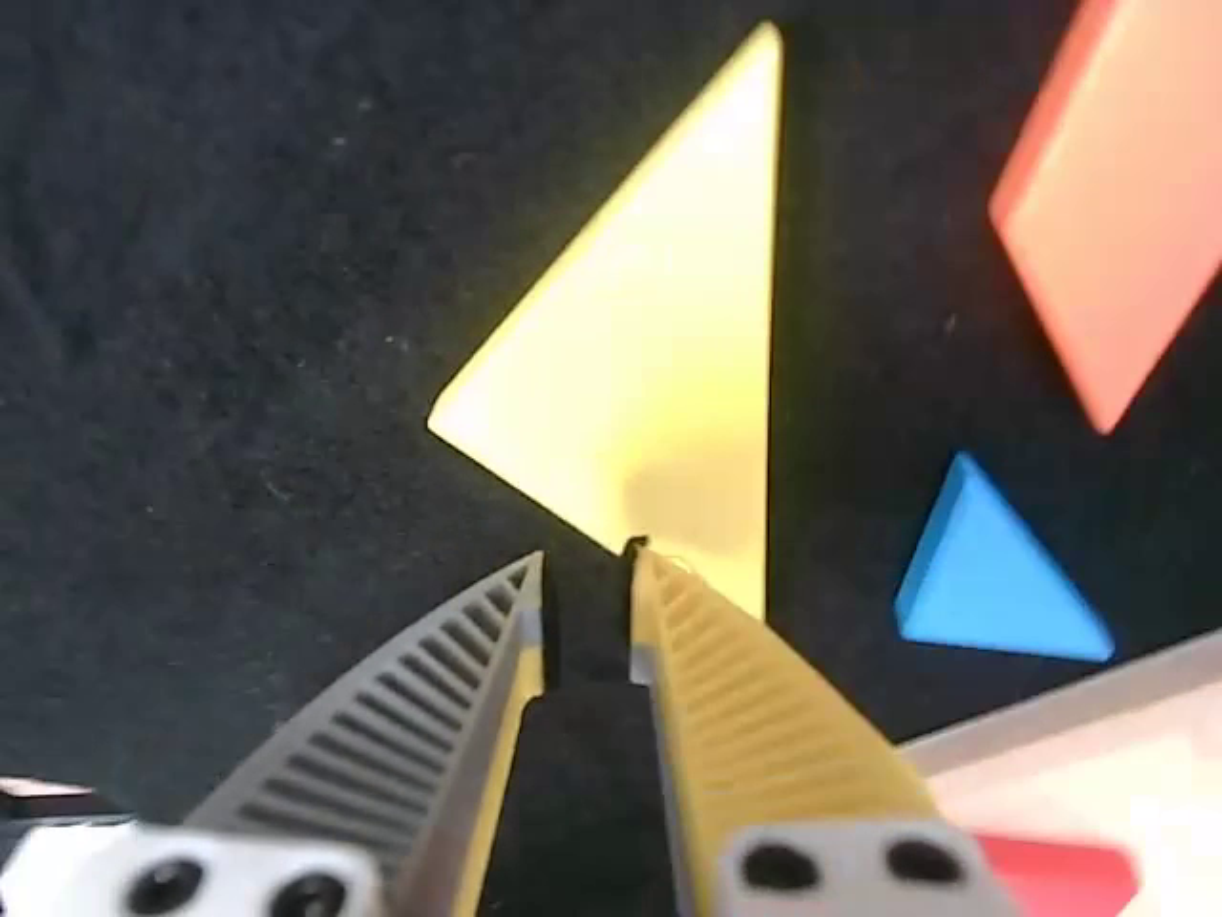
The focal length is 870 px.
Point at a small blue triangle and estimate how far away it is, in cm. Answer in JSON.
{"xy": [993, 583], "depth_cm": 14.0}
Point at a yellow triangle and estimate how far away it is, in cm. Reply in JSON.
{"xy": [650, 383], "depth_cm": 12.5}
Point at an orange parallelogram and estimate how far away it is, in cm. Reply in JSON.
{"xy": [1117, 213], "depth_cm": 10.3}
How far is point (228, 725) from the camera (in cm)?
19.2
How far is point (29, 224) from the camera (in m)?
0.122
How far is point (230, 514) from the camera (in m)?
0.150
